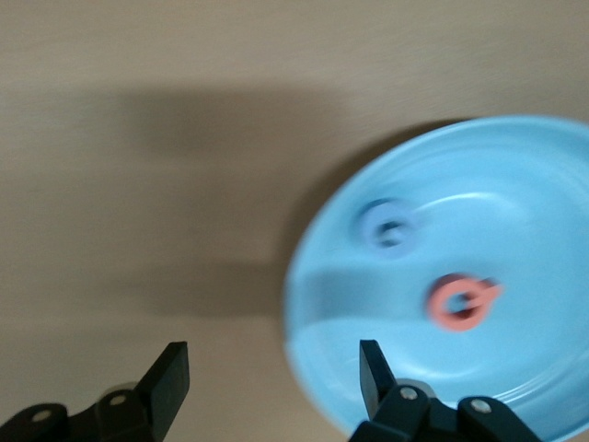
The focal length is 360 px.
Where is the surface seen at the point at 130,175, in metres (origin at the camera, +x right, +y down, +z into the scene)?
(-0.087, -0.025, 0.186)

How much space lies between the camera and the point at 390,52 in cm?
16.6

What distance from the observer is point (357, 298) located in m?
0.20

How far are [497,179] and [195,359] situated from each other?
0.20 m

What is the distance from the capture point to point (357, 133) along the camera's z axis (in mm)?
177

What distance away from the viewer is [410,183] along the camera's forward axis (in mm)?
177

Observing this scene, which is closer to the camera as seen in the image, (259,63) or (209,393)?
(259,63)

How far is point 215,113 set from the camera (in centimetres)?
17.6

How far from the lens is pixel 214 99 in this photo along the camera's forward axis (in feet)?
0.57

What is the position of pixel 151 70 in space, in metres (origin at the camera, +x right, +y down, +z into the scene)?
(-0.070, -0.073, 0.171)

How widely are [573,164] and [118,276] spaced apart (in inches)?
9.60

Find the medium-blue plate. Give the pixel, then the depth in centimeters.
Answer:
(543, 184), 17.6 centimeters

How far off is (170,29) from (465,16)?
0.446 ft

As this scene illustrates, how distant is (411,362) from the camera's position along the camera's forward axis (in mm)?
212

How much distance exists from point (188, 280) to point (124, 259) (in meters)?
0.04

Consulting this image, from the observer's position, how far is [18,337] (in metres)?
0.22

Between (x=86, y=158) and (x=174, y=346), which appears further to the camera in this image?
(x=86, y=158)

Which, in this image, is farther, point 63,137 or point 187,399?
point 187,399
